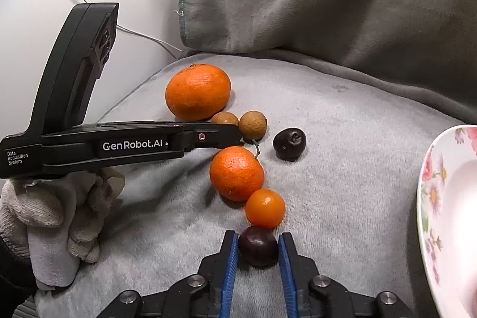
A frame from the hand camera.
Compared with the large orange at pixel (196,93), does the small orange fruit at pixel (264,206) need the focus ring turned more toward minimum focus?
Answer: Yes.
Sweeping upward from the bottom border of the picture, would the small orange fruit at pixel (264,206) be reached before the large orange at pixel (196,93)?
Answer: Yes.
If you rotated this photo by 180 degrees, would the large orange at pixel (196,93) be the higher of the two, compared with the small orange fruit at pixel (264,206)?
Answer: No.
